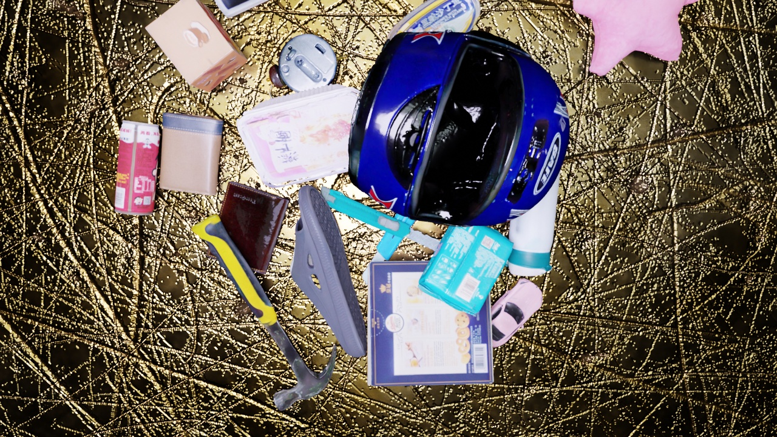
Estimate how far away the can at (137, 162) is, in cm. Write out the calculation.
Edges: (140, 122), (134, 214)
Real span ≈ 13.5 cm
Span in pixels = √((140 − 134)² + (214 − 122)²) = 92 px
Focal length ≈ 560 px
Depth = focal length × real span ÷ span in pixels = 560 × 13.5 ÷ 92 = 82.2 cm
